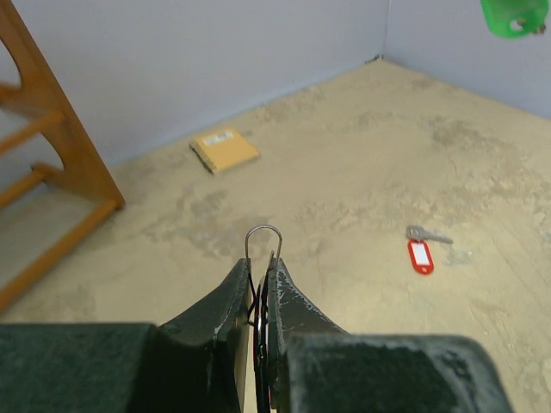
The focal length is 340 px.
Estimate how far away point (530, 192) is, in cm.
43.6
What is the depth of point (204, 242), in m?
0.424
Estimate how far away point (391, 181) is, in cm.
47.5
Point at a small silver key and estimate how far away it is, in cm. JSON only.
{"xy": [414, 231], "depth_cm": 40.4}
